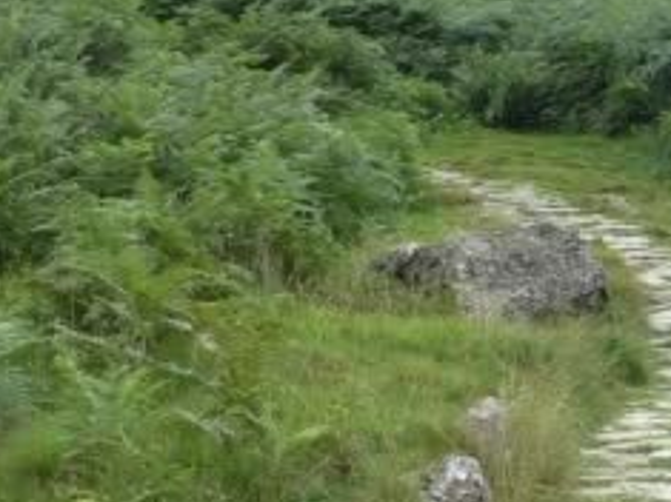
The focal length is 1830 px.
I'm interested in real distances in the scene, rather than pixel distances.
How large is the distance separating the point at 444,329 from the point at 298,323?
2.76 ft

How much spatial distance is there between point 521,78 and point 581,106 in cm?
93

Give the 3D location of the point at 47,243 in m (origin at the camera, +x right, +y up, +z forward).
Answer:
(-1.70, 0.04, 11.03)

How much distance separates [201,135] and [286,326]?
14.9 feet

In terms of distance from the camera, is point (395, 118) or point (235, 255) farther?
point (395, 118)

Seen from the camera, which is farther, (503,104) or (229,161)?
(503,104)

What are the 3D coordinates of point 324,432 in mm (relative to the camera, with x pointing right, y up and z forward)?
(-45, -709, 7158)

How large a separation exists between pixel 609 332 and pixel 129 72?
7.17 m

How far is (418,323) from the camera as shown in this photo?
10.1 m

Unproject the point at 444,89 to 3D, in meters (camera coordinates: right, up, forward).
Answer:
(1.42, 2.11, 23.94)

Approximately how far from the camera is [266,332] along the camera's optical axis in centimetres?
889

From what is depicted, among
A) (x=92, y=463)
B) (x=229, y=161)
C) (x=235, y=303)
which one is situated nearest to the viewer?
(x=92, y=463)

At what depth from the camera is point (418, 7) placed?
2669 cm

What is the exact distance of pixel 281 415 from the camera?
757cm

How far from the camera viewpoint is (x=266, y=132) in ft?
48.2

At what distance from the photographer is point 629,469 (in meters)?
8.29

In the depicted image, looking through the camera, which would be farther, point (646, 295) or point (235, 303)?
point (646, 295)

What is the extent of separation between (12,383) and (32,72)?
8.78 m

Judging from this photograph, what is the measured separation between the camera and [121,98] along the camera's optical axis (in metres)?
14.0

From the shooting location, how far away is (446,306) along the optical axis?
11.0 m

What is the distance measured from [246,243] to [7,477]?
16.7 feet

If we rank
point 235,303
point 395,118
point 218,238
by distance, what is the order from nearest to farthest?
1. point 235,303
2. point 218,238
3. point 395,118

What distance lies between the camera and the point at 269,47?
2264cm
